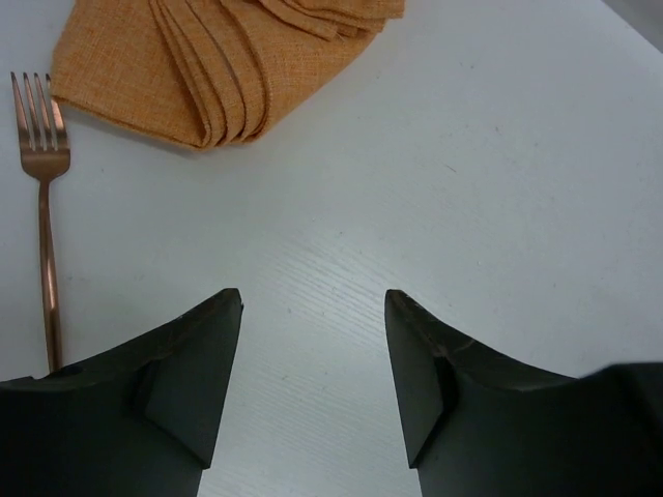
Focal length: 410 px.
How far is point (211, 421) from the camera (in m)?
0.116
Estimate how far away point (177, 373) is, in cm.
9.0
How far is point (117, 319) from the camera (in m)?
0.244
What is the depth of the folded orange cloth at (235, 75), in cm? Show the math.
Actual size ≈ 18.0 cm
Opposite edges: (51, 75), (336, 75)
Apparent size = 336 - 51 = 285 px
Depth = focal length × actual size / apparent size = 410 × 18.0 / 285 = 25.9 cm
